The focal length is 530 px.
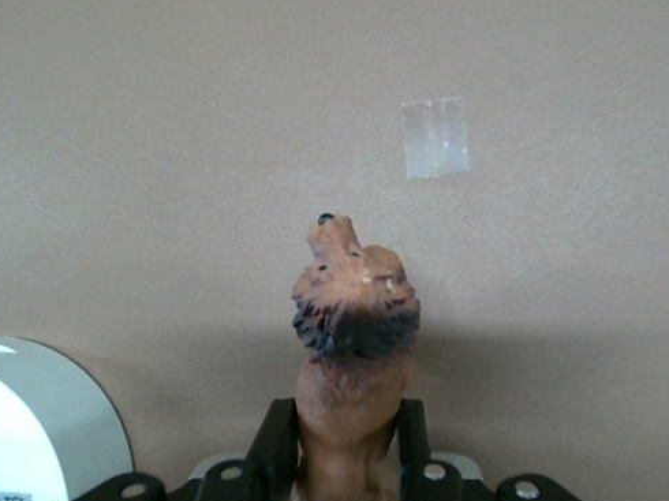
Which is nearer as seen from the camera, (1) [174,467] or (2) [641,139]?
(2) [641,139]

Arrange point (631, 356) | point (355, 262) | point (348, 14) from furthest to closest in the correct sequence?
1. point (348, 14)
2. point (631, 356)
3. point (355, 262)

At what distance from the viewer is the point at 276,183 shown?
0.672 feet

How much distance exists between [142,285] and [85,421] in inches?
2.01

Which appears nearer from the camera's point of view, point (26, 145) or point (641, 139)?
point (641, 139)

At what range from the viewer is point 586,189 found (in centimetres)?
18.5

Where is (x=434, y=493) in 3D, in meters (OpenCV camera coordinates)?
(0.021, 0.051, 0.110)

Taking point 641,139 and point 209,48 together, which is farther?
point 209,48

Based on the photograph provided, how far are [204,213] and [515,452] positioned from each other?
0.146 meters

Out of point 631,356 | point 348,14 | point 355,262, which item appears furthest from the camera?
point 348,14

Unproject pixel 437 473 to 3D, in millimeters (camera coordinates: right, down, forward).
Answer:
(23, 49, 117)

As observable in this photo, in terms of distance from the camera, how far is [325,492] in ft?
0.476

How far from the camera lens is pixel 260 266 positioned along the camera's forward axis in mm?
204

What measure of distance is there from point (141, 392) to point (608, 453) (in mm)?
173

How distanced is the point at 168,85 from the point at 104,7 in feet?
0.145

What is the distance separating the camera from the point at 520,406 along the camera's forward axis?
186 mm

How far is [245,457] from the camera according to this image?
13.2 centimetres

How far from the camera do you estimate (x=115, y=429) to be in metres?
0.205

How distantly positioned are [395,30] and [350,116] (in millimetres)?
38

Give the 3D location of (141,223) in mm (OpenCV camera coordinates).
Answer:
(-75, -11, 213)

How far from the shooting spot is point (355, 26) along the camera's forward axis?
0.664ft

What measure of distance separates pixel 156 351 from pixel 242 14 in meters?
0.136

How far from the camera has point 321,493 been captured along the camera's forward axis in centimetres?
14.6
